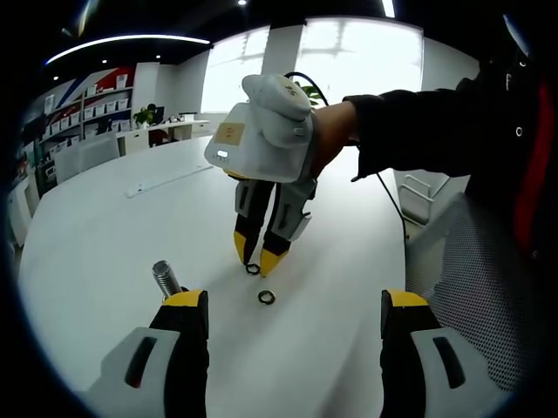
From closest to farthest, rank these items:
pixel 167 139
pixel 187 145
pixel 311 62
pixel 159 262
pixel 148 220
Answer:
pixel 159 262 → pixel 148 220 → pixel 187 145 → pixel 311 62 → pixel 167 139

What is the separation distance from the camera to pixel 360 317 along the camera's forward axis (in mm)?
181

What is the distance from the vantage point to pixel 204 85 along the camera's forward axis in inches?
125.03

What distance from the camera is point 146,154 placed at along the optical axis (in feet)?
2.16

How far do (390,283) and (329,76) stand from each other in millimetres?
2738

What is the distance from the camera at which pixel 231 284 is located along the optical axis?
0.663 ft

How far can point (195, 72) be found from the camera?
3.12 metres

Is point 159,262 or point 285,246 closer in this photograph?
point 159,262

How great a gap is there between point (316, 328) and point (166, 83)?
6.22 meters

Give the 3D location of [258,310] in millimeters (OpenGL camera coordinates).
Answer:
(-34, -105, -178)

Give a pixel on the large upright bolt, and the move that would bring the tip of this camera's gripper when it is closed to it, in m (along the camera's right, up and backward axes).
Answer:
(165, 279), offset (-0.109, 0.003, -0.008)

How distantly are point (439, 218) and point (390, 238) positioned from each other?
114 mm

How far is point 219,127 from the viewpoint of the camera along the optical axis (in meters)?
0.12

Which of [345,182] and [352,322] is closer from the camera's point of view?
[352,322]

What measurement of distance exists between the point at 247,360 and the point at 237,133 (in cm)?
18.7

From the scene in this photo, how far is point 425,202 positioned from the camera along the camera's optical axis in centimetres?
115.2

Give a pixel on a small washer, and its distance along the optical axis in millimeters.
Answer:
(254, 268), 229 millimeters

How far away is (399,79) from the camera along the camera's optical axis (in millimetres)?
1554

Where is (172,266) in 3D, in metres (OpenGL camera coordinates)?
(-0.157, -0.070, -0.203)
